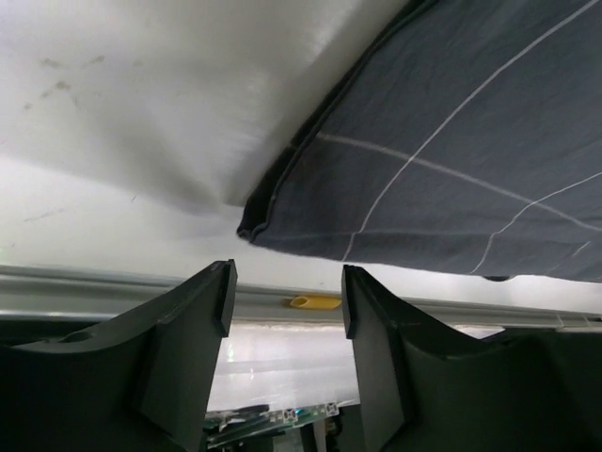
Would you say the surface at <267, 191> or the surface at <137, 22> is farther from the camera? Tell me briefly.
Looks like the surface at <267, 191>.

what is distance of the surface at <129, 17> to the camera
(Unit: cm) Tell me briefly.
Estimated at 8.2 cm.

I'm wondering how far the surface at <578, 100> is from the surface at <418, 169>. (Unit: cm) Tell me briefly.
It's about 5.7 cm.

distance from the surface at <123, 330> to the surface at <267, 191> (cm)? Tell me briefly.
Somewhere around 7.8 cm.

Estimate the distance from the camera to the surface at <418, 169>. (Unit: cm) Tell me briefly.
I'd estimate 14.4 cm.

